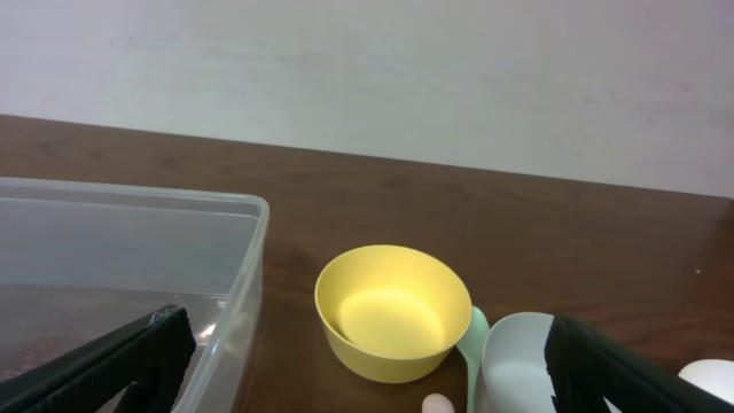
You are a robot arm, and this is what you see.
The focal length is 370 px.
Along the camera's viewing axis, the yellow bowl seen at (393, 303) is 33.5 centimeters out.
The forward distance from the fingertips along the gripper's pointing direction to the container seen at (116, 251) is 17.4 centimeters.
Relative to the end effector, the container seen at (116, 251) falls on the left.
The off-center distance of the yellow bowl seen at (393, 303) from the gripper centerline is 2.6 centimeters to the right.
